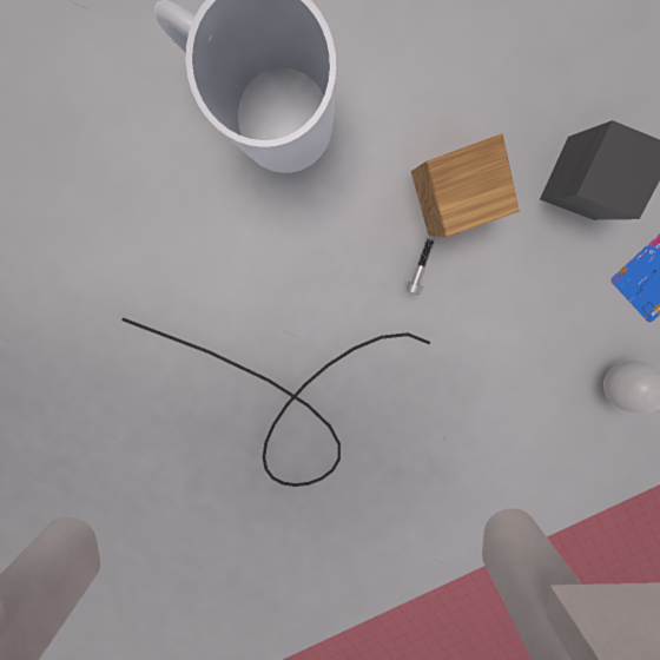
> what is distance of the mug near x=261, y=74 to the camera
Roughly 0.275 m
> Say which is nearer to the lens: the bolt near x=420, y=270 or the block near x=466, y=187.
The block
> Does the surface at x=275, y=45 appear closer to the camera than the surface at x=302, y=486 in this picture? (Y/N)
Y
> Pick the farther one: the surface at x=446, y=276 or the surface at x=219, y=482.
The surface at x=219, y=482
